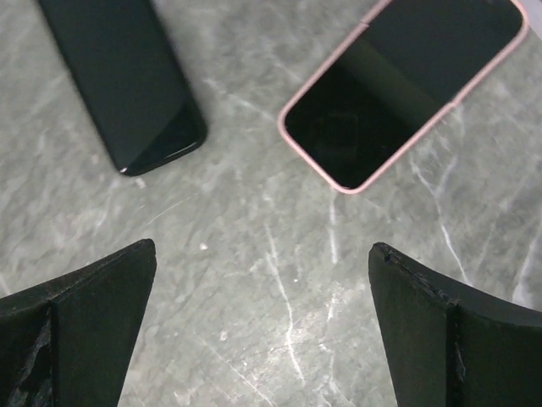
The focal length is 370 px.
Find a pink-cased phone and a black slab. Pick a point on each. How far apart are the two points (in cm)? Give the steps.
Pink-cased phone: at (401, 89), depth ≈ 23.3 cm
Black slab: at (122, 80), depth ≈ 25.4 cm
Gap in the image plane ≈ 18.7 cm
Depth gap = 25.4 − 23.3 = 2.1 cm
Straight-line distance = √(gap in the image plane² + depth gap²) = √(18.7² + 2.1²) = 18.8 cm
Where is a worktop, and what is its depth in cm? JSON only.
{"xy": [266, 280], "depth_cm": 27.8}
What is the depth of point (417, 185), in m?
0.25
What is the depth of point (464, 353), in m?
0.07
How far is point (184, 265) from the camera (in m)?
0.28
